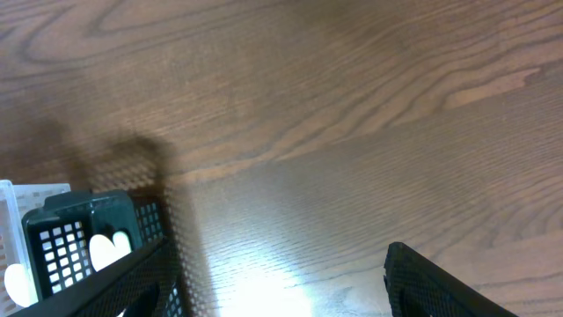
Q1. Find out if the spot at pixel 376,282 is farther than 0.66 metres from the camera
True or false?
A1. False

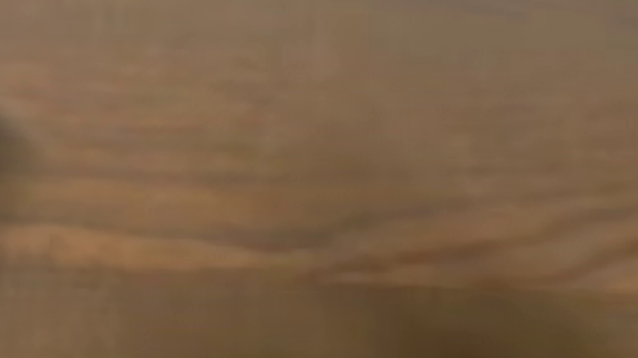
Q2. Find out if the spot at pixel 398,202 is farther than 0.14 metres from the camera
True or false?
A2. True

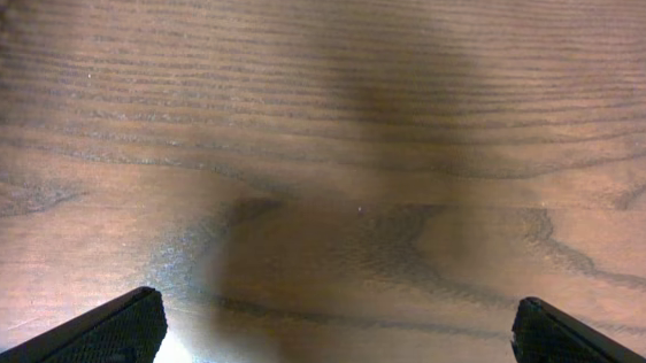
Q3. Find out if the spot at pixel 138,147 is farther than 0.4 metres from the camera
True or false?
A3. False

